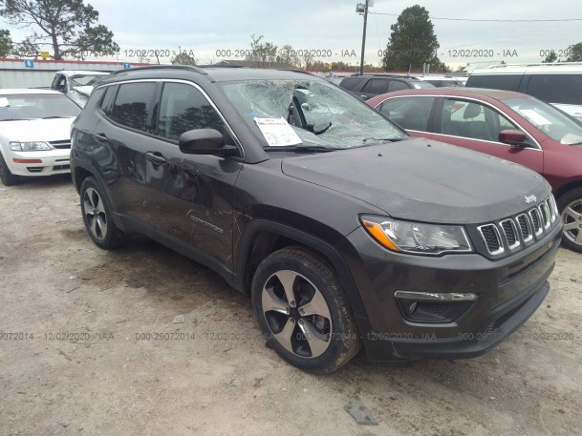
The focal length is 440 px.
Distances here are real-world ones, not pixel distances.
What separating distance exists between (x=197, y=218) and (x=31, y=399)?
1.45 metres

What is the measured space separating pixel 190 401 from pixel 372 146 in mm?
2034

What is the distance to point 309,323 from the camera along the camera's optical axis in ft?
8.59

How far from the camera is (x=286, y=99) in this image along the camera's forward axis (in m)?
3.33

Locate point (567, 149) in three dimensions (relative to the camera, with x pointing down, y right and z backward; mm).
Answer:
(-710, 2850, -4589)

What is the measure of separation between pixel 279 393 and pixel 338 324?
1.85 ft

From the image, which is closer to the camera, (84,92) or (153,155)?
(153,155)

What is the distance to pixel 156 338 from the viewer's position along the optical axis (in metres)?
3.10

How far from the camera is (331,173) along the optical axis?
8.32ft

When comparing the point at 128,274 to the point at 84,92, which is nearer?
the point at 128,274

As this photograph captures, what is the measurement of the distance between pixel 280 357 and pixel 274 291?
1.47ft

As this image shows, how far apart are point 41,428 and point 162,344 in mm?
870

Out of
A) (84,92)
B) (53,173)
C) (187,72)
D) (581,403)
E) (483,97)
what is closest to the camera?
(581,403)

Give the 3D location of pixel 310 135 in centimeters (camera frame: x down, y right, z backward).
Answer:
(-58, 13, -313)

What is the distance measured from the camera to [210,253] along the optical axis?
3137mm

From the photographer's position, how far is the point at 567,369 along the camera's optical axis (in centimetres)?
279

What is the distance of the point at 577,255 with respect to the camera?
452cm

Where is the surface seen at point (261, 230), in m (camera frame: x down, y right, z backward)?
(0.08, -0.18, -2.68)

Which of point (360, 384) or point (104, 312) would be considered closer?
point (360, 384)

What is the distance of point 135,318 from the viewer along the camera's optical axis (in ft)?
11.0

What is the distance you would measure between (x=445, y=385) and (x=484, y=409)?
0.81ft

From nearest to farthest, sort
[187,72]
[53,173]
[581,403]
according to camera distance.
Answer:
[581,403], [187,72], [53,173]

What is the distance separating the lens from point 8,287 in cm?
385
